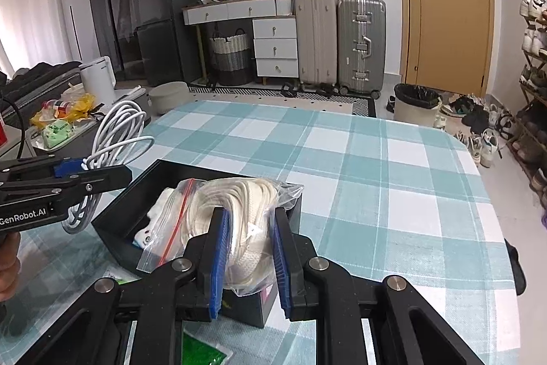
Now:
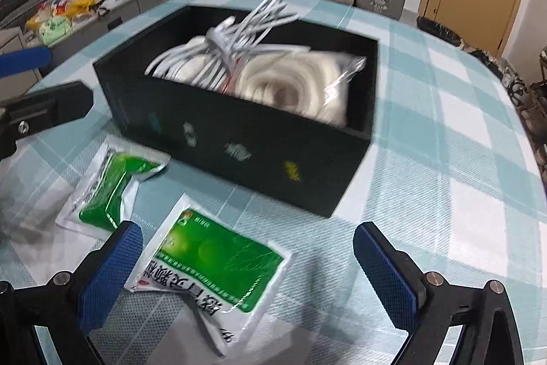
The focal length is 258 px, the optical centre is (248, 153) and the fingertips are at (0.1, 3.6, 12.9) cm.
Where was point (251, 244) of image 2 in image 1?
[204, 346]
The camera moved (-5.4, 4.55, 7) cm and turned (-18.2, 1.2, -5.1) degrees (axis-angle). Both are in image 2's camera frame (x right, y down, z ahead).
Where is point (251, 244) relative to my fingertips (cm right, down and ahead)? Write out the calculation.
In image 1: (204, 346)
Lens distortion: too large to triangulate
Depth ≈ 13.6 cm
Right of the camera ≈ 0.1 cm
Down from the camera ≈ 5.0 cm
From the fingertips = (right, down, depth) - fingertips = (0.1, 5.0, 13.6) - (0.1, 3.6, 12.9) = (0.0, 1.4, 0.7) cm
Would the fingertips close on that exact spot? maybe
